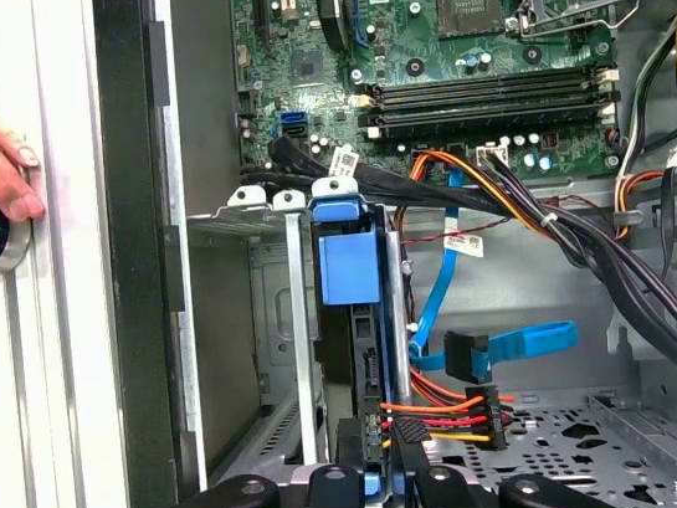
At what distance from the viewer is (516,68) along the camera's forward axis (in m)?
0.316

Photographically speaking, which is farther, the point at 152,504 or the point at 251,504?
the point at 152,504

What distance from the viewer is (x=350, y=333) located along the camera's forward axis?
0.192 metres

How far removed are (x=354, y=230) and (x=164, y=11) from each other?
0.109 metres

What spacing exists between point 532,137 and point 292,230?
190 millimetres

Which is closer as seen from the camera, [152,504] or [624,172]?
[152,504]

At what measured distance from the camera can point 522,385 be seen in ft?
1.090

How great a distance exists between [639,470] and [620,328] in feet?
0.249

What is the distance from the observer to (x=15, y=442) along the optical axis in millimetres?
376

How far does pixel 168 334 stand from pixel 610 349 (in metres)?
0.232

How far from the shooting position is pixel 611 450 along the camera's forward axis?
0.251 meters

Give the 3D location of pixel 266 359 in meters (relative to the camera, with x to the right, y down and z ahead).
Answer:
(-0.050, 0.074, 0.346)

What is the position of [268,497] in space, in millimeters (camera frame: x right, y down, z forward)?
(-15, 52, 104)

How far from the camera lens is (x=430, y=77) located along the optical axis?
32.2 centimetres

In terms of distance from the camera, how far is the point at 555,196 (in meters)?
0.319

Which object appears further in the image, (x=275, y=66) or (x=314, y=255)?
(x=275, y=66)

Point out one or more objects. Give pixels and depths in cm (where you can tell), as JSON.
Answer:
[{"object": "blue data cable", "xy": [511, 340]}, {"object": "blue carrier", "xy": [349, 266], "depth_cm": 18.6}]

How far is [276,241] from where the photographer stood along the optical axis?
34.6 cm
